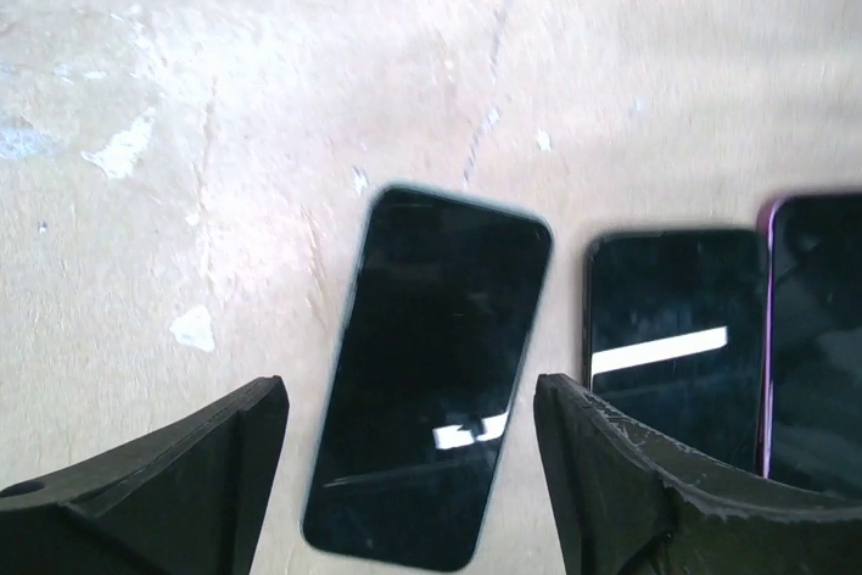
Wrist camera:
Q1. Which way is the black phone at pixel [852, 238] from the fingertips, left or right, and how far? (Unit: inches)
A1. The left/right gap between the gripper fingers and the black phone at pixel [852, 238] measures 7 in to the right.

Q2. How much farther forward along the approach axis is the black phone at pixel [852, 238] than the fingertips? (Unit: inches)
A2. The axial distance from the jaws to the black phone at pixel [852, 238] is 3 in.

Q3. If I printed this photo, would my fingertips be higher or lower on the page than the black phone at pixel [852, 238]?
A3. In the photo, the fingertips appear lower than the black phone at pixel [852, 238].

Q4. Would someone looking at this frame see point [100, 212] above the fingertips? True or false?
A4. True.

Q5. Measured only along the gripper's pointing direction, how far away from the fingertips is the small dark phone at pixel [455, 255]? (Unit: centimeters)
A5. The along-axis distance from the fingertips to the small dark phone at pixel [455, 255] works out to 6 cm.

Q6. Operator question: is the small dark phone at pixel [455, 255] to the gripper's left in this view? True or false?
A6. false

